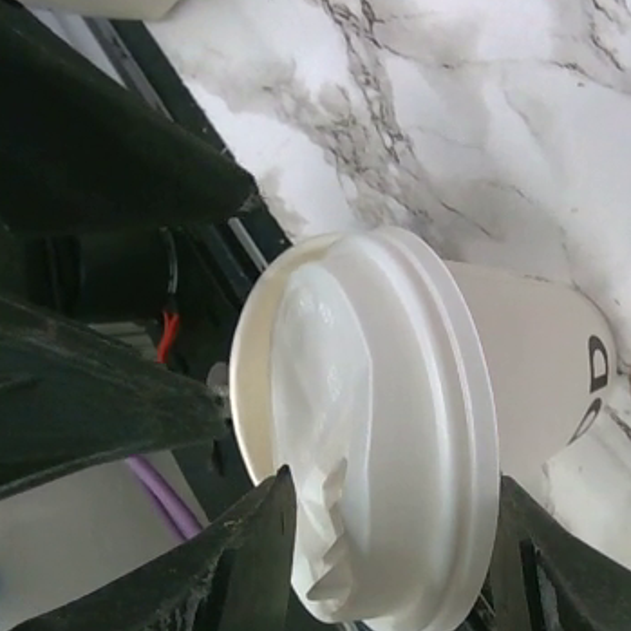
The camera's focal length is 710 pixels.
Ignoring left-right and up-down, how far ahead of the fingers along the gripper's pointing direction is the white lid? Give it in millimetres.
14

Sideways adjustment for the white lid? Give it in millimetres.
left 3

